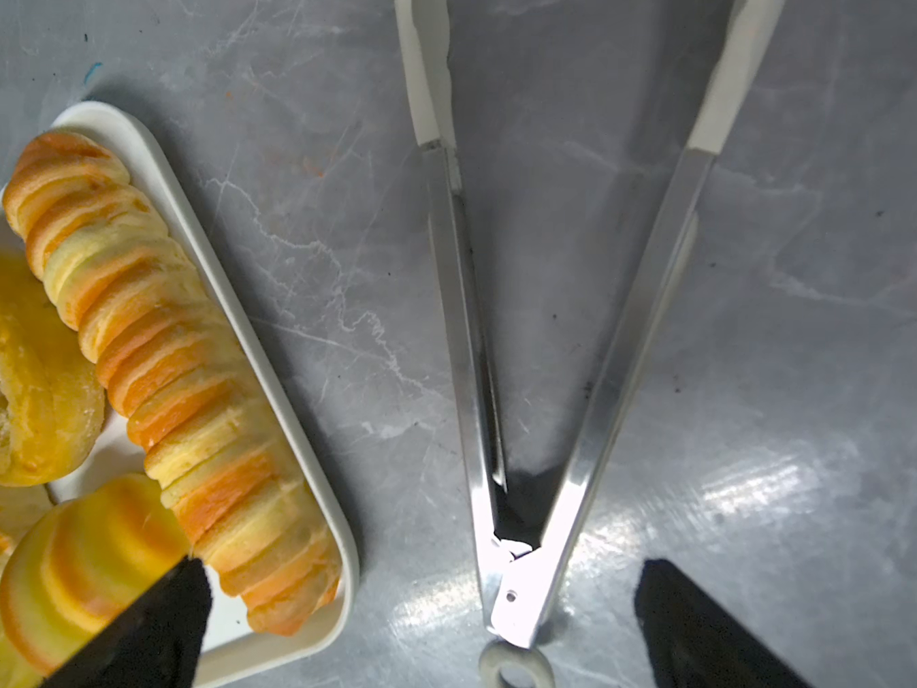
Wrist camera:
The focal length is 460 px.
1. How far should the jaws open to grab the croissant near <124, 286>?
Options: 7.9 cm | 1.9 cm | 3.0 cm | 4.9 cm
4.9 cm
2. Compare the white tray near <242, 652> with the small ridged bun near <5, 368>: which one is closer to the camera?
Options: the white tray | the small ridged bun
the small ridged bun
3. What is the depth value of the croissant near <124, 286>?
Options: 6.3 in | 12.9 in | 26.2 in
6.3 in
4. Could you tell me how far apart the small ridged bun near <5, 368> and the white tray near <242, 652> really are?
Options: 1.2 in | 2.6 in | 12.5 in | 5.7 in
5.7 in
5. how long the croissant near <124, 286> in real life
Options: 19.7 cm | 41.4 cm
19.7 cm
